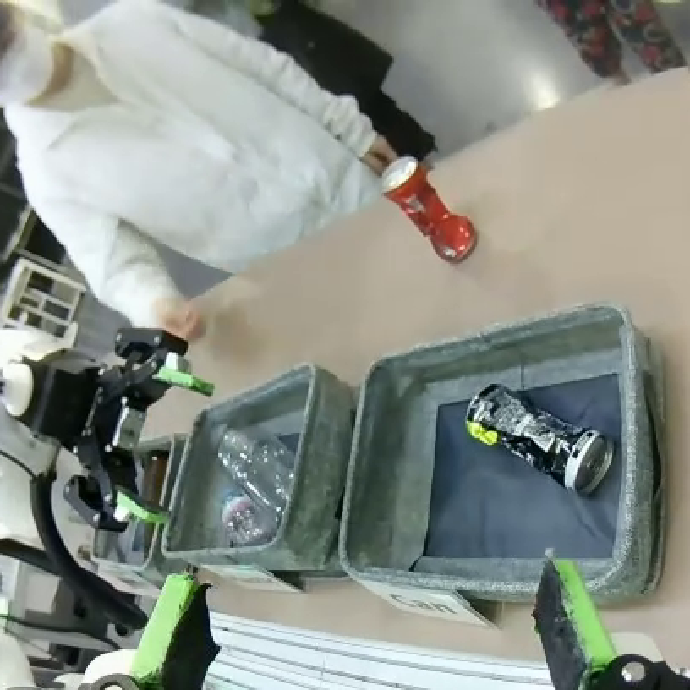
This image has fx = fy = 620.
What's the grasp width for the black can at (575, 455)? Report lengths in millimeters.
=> 44 millimeters.
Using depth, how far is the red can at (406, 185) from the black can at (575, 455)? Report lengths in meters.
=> 0.335 meters.
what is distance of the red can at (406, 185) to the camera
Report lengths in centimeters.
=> 61.1 centimeters.
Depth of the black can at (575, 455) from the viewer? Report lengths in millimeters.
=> 458 millimeters.
